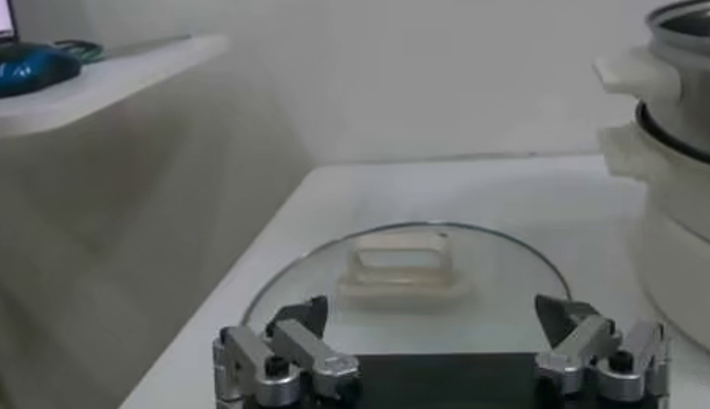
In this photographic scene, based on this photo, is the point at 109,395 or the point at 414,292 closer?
the point at 414,292

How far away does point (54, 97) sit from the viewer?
42.3cm

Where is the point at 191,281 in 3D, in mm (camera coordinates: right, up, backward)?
(-287, -136, -958)

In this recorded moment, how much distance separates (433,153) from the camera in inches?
29.04

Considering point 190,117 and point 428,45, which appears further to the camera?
point 190,117

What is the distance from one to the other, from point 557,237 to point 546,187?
11.6cm

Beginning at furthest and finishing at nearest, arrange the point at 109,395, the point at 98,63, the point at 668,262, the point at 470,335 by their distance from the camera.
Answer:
the point at 109,395 → the point at 98,63 → the point at 470,335 → the point at 668,262

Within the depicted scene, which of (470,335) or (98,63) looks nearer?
(470,335)

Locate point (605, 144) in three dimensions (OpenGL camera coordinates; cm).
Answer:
(19.3, 4.6, -38.2)

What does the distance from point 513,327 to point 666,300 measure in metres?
0.115

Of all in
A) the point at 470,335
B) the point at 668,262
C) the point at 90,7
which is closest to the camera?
the point at 668,262

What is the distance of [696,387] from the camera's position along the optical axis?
323 mm

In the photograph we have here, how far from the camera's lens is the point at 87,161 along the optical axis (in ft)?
2.945

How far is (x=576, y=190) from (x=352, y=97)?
0.329m

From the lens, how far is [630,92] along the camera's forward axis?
320 mm

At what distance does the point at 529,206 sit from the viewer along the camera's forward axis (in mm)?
577

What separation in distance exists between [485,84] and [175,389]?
50.6cm

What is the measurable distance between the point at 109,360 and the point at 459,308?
91.7 centimetres

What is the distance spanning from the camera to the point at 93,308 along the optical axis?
1.049 meters

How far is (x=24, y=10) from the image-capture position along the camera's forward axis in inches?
31.51

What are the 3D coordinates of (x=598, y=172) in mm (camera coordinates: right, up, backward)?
(307, 39, -623)

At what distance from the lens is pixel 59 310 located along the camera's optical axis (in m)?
1.074

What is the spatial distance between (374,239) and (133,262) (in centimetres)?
68.2
